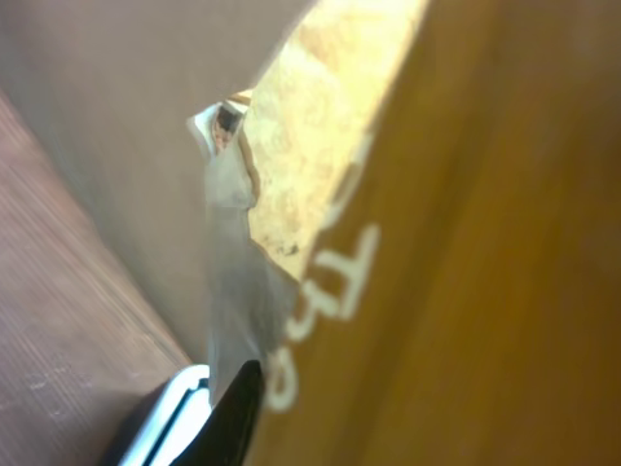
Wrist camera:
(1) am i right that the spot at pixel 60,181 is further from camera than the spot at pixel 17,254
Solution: Yes
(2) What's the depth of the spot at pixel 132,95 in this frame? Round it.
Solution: 37 cm or so.
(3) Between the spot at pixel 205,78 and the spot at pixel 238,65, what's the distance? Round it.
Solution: Close to 3 cm.
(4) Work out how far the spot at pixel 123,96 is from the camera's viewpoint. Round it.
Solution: 38 cm from the camera.
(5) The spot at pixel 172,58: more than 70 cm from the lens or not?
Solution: No
